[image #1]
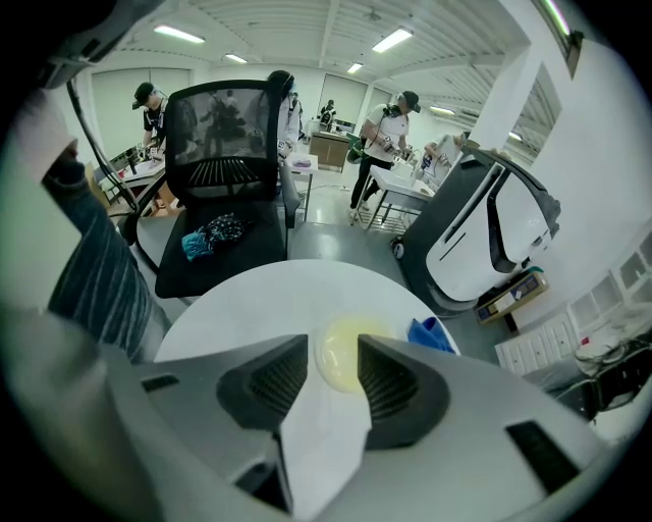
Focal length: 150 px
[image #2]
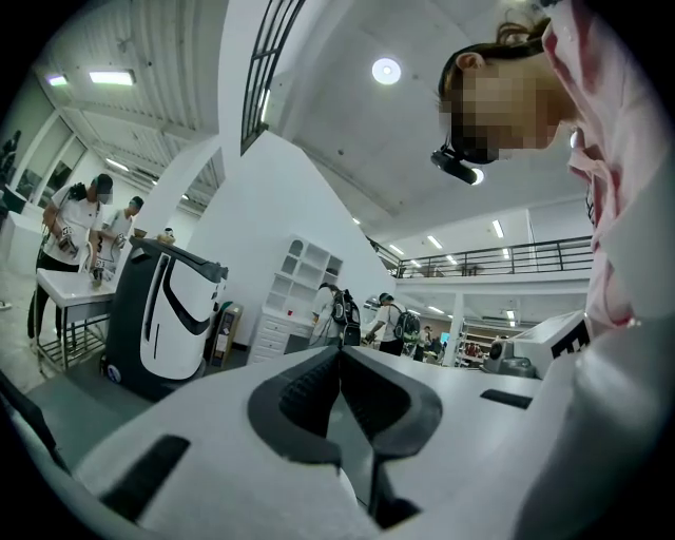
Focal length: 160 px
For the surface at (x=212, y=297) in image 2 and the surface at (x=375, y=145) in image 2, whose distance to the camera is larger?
It would be the surface at (x=375, y=145) in image 2.
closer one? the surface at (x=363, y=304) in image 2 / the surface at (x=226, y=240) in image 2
I'd say the surface at (x=226, y=240) in image 2.
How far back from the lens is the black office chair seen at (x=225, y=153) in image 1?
Around 18.2 inches.
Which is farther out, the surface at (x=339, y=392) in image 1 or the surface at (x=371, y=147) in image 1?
The surface at (x=371, y=147) in image 1, by depth.
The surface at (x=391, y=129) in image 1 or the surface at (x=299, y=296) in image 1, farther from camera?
It's the surface at (x=391, y=129) in image 1.
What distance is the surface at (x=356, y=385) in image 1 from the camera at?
6.4 inches from the camera.
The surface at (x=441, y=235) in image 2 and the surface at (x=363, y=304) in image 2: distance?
Around 217.0 inches.
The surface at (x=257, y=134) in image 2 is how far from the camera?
91.3 inches from the camera.
